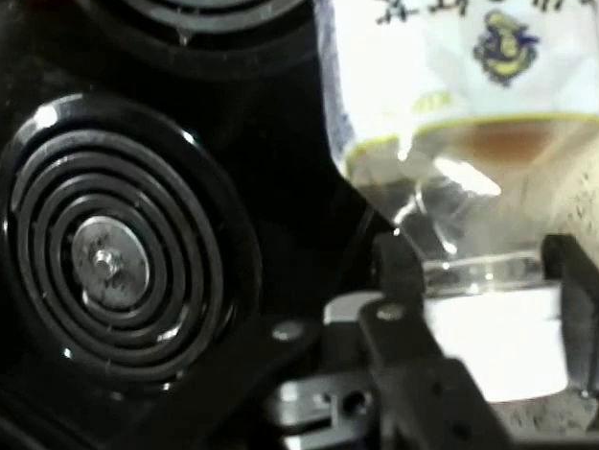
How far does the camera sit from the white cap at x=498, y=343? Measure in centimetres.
It's 14 centimetres away.
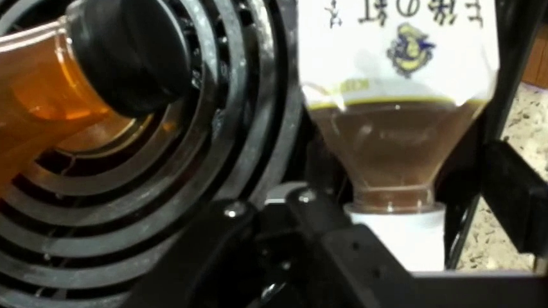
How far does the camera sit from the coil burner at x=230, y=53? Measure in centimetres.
It's 19 centimetres away.
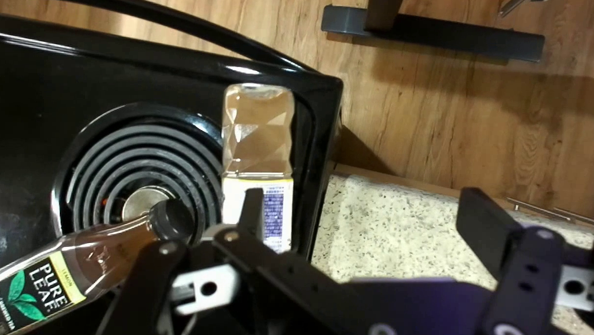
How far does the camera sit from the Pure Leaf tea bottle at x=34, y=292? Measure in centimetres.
It's 32 centimetres away.
